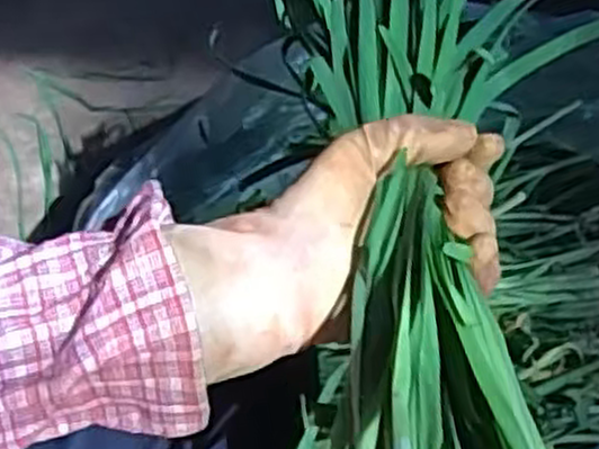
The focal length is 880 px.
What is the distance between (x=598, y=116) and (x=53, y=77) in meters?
0.761

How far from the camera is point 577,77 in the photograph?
71.2cm

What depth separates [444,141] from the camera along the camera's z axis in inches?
15.39

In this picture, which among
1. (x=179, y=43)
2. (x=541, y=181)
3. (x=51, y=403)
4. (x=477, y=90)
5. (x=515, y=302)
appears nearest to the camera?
(x=51, y=403)

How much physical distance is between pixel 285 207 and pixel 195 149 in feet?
1.252

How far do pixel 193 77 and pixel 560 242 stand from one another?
0.624 metres

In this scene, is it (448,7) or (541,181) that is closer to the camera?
(448,7)

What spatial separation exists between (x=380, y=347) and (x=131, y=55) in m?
0.972

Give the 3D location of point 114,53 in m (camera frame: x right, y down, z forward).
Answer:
(-0.256, -0.235, 1.242)

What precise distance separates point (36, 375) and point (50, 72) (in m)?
0.926

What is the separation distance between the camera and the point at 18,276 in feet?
1.168

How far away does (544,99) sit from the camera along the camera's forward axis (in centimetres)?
72.5

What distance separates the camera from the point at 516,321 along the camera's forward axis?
62.9 centimetres

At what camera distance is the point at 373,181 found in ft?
1.250

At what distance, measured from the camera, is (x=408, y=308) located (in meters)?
0.323

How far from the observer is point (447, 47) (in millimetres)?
448

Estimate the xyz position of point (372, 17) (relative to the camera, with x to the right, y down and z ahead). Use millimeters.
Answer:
(38, -107, 462)

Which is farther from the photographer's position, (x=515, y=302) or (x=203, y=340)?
(x=515, y=302)

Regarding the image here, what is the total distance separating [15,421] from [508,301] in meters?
0.394

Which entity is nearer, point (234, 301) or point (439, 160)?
point (234, 301)

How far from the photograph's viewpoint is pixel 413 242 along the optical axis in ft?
1.171

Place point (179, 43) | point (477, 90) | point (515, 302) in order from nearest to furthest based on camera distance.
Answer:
point (477, 90), point (515, 302), point (179, 43)

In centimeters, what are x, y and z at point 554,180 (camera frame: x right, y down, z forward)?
(21.4, -3.6, 73.5)
